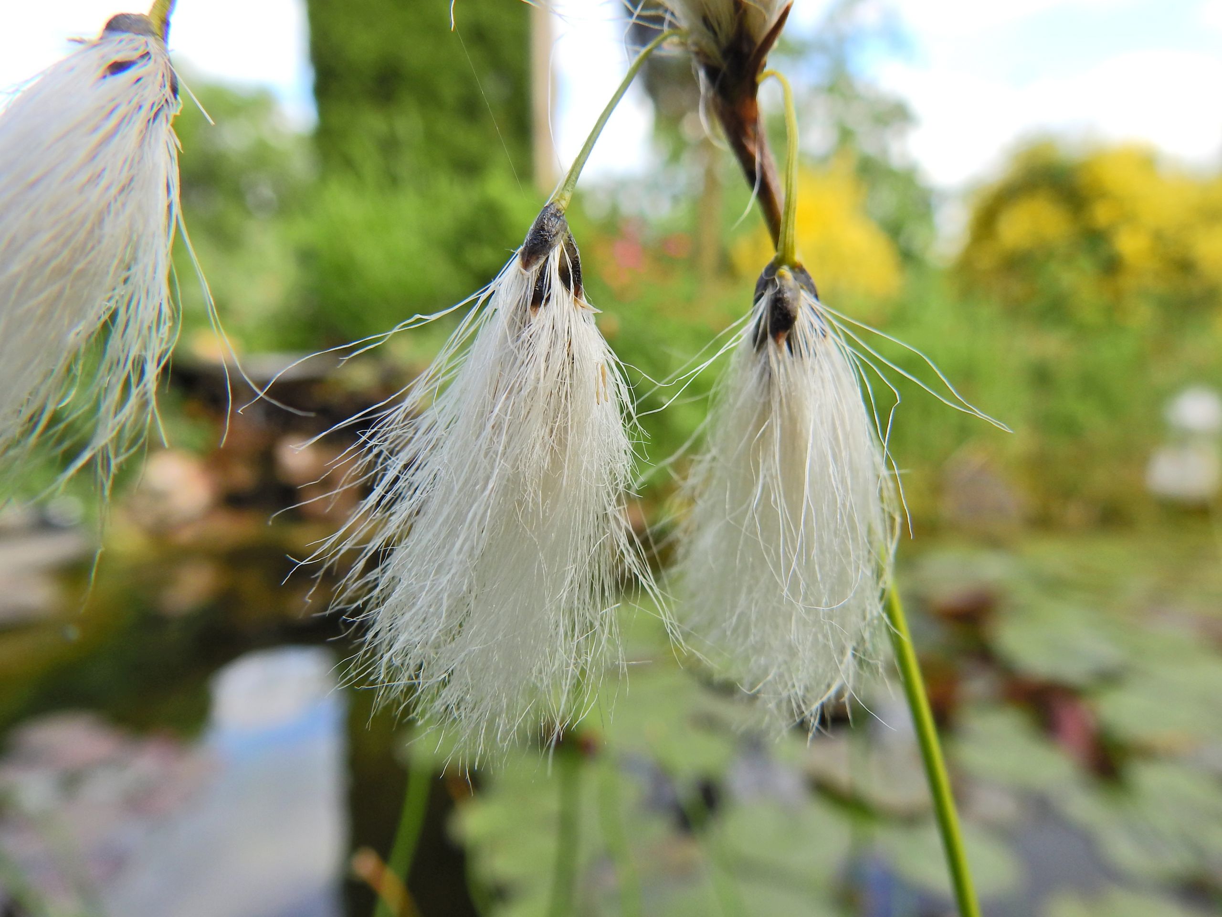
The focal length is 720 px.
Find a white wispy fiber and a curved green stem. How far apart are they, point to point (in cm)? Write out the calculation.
White wispy fiber: at (498, 515), depth ~ 5.7 cm
Curved green stem: at (790, 175), depth ~ 5.3 cm
Offset across the image ~ 3.4 cm
Depth offset = 5.7 - 5.3 = 0.4 cm
Distance = sqrt(offset across the image**2 + depth offset**2) = sqrt(3.4**2 + 0.4**2) = 3.4 cm
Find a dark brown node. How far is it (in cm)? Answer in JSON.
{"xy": [781, 303], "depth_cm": 5.7}
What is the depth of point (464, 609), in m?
0.060
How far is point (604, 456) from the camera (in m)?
0.058
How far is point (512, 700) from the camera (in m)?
0.062
